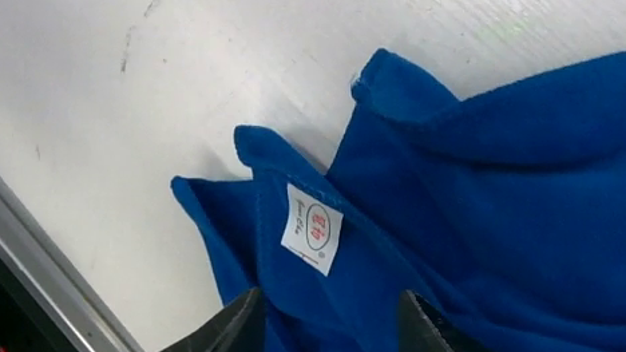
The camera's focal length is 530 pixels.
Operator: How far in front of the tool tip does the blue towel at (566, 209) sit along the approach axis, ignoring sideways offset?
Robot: Something like 43 millimetres.
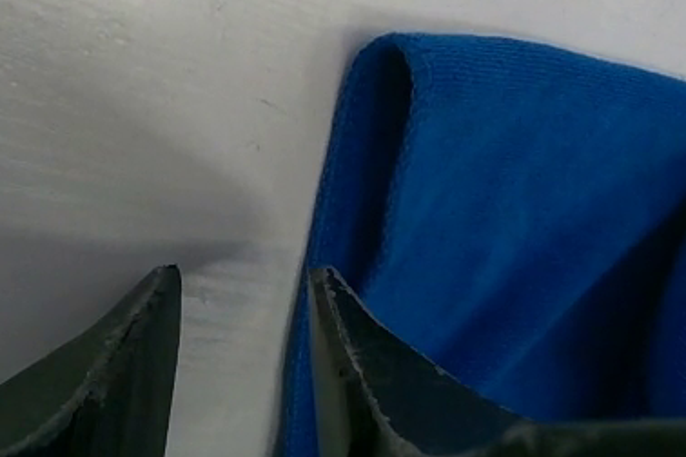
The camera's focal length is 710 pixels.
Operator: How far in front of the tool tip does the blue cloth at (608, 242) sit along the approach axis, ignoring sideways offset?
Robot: Something like 52 millimetres.
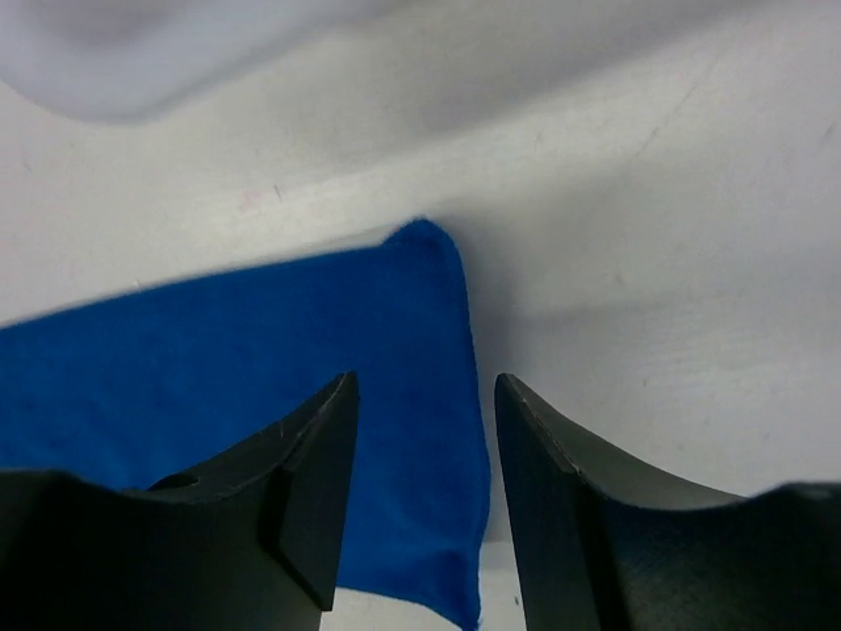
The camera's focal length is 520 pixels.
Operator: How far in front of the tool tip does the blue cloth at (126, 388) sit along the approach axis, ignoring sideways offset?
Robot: Something like 57 millimetres.
